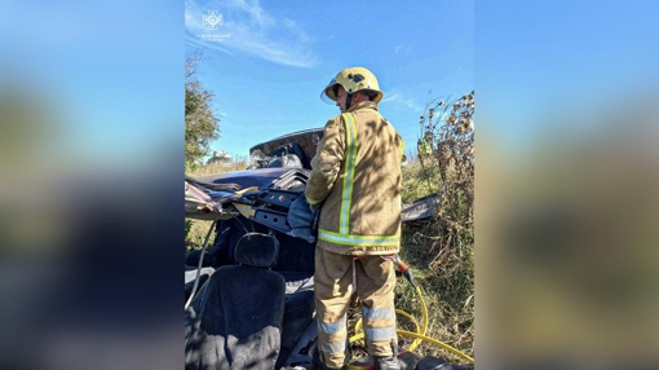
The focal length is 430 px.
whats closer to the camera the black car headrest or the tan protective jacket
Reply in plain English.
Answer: The tan protective jacket is closest.
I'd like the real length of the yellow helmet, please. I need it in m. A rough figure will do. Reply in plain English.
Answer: I'd put the yellow helmet at 0.3 metres.
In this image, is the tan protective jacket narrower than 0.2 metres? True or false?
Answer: False.
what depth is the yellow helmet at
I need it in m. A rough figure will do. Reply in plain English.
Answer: Maybe 2.4 metres.
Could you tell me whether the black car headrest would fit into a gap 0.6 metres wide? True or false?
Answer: True.
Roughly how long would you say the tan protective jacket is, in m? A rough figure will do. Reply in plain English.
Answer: Around 0.8 metres long.
